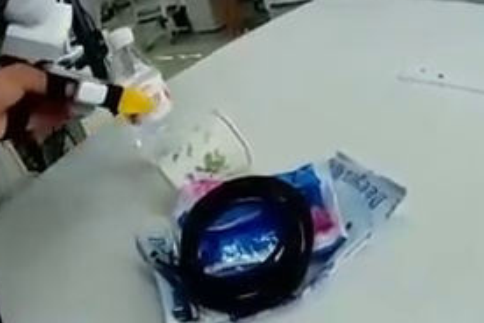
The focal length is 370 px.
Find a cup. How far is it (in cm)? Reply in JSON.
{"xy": [207, 150], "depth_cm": 34.9}
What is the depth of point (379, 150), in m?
0.373
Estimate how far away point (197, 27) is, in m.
3.982
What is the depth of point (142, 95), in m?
0.373
